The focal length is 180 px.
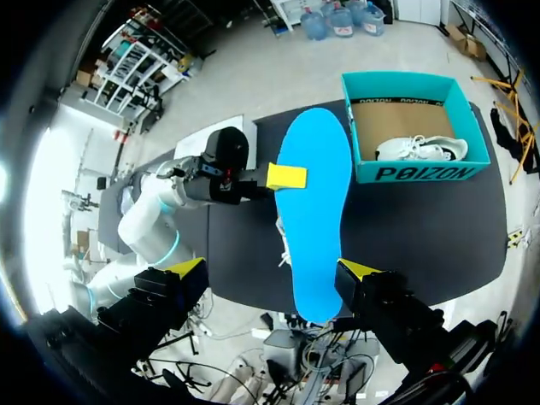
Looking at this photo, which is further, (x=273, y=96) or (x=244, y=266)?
(x=273, y=96)

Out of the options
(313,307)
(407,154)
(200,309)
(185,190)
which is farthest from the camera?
(200,309)

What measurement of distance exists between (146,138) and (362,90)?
3.844m

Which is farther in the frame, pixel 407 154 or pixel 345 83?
pixel 345 83

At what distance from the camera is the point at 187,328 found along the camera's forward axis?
62.61 inches

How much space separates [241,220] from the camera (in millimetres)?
628

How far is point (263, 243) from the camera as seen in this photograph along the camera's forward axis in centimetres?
57.8

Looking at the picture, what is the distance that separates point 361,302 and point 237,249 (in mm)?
576

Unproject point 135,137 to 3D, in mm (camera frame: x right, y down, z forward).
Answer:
(-3262, -1531, 3281)

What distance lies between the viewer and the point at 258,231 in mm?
592

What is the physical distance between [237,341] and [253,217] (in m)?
1.540

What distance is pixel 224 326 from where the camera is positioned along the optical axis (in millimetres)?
1449

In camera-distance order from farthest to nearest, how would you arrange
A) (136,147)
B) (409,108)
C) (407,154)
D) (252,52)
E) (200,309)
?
(136,147) → (252,52) → (200,309) → (409,108) → (407,154)

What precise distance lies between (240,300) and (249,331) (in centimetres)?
111.1

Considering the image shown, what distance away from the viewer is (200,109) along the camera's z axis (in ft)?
7.157

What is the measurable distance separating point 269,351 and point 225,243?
894mm

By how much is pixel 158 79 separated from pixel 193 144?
391.6cm

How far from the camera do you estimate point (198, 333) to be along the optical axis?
156.3 cm

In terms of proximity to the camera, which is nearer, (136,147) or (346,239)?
(346,239)

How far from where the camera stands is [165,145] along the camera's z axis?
2.446 meters

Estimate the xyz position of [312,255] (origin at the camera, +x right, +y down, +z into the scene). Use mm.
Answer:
(44, 55, 179)

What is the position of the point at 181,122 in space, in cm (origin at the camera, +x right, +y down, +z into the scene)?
(-135.8, -121.2, 234.2)

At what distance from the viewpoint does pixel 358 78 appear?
378 mm
